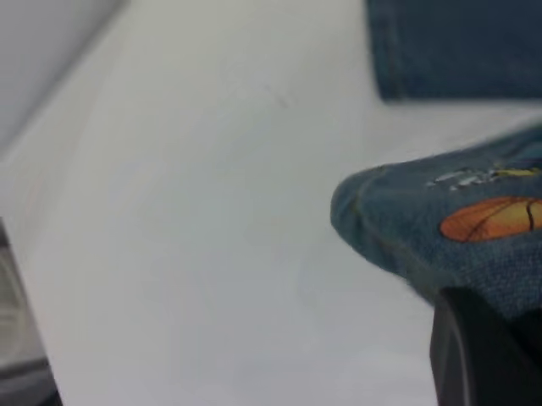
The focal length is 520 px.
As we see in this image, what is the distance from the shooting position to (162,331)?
1.375 ft

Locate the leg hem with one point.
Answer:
(398, 220)

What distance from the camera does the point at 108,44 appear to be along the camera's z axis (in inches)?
19.18

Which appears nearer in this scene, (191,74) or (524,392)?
(524,392)

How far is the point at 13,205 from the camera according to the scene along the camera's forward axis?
555 millimetres

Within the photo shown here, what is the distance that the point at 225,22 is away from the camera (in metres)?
0.406

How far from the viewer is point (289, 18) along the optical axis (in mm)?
373

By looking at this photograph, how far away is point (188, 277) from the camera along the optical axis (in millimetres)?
407

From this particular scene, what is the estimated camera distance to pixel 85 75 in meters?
0.503

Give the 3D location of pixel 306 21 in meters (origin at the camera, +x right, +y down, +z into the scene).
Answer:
(0.021, -0.131, 0.364)

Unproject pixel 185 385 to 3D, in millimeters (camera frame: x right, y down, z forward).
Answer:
(-71, 137, 403)

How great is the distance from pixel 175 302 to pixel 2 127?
310 millimetres

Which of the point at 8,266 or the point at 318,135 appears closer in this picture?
the point at 318,135

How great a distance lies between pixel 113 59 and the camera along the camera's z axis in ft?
1.577

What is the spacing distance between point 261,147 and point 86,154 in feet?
0.667

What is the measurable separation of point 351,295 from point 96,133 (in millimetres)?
292

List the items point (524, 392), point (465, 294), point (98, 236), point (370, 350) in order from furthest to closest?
point (98, 236) > point (370, 350) > point (465, 294) > point (524, 392)

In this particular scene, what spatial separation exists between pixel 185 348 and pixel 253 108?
193 mm
